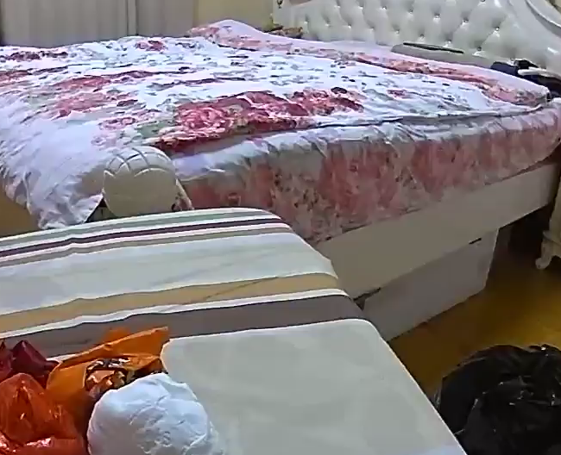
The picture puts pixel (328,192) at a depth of 90.0 cm.
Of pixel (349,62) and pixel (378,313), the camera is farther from pixel (349,62).
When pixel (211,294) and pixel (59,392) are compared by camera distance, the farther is pixel (211,294).
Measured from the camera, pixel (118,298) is 33.0 cm away.
